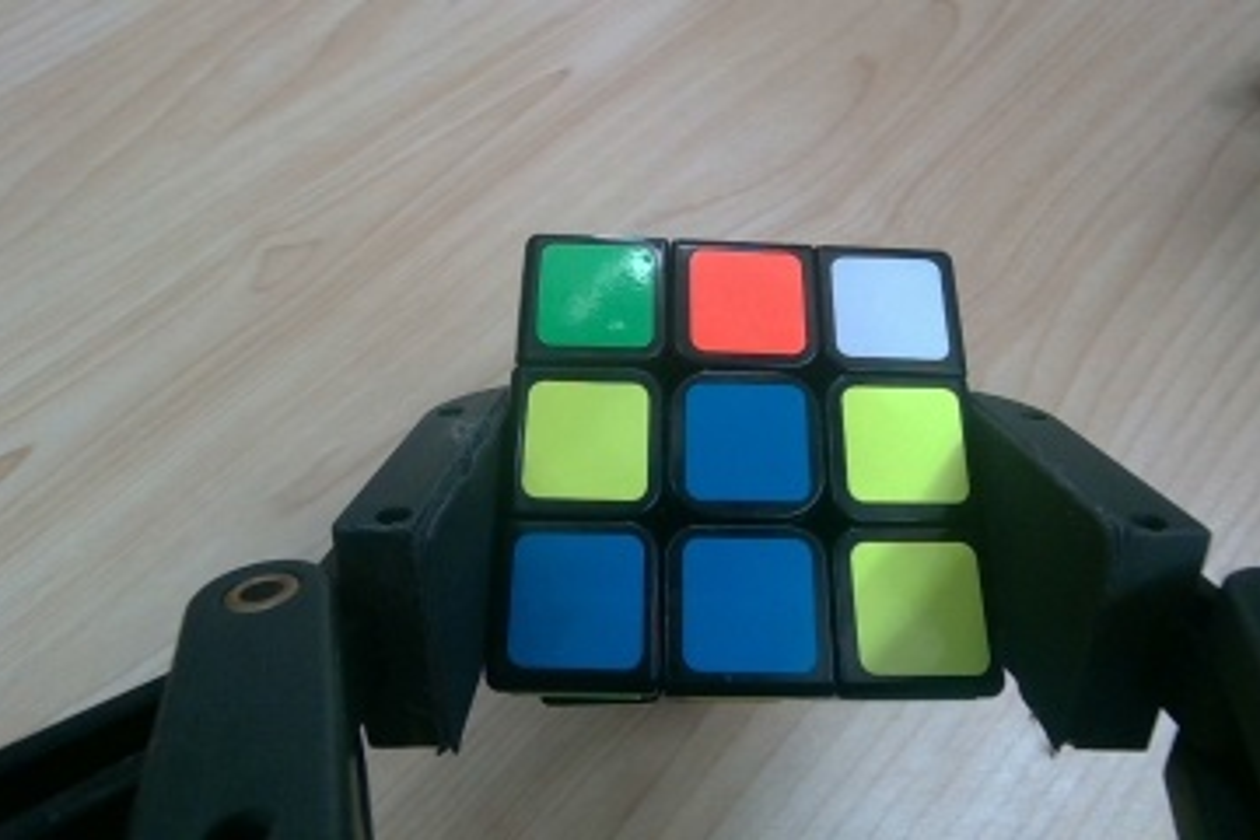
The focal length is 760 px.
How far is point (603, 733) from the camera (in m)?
0.161
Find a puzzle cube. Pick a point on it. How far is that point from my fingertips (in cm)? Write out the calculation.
Where the fingertips would meet: pixel (726, 471), depth ≈ 11.4 cm
Puzzle cube: pixel (743, 474), depth ≈ 8.3 cm
Forward = object depth - fingertip depth = 8.3 - 11.4 = -3.1 cm
Right of the fingertips ≈ -0.1 cm
Down from the fingertips ≈ -0.2 cm
Total distance = sqrt(forward^2 + right^2 + down^2) = sqrt((-3.1)^2 + (-0.1)^2 + (-0.2)^2) = 3.1 cm
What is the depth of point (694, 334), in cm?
8.9
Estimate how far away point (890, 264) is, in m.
0.097
